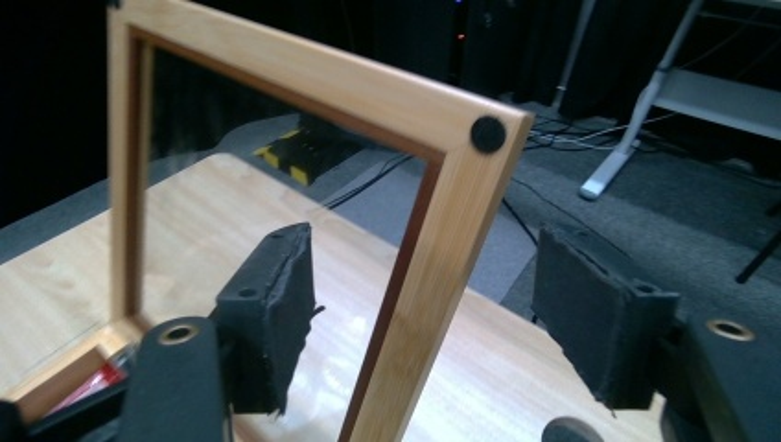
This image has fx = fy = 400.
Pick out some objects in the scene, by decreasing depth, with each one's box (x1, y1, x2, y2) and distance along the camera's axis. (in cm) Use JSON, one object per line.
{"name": "black cable", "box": [532, 125, 597, 136], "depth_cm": 182.1}
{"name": "black cable", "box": [532, 120, 593, 136], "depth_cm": 181.9}
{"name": "grey metal desk", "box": [580, 0, 781, 199], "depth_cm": 139.3}
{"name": "red packet", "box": [50, 361, 125, 413], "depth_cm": 28.3}

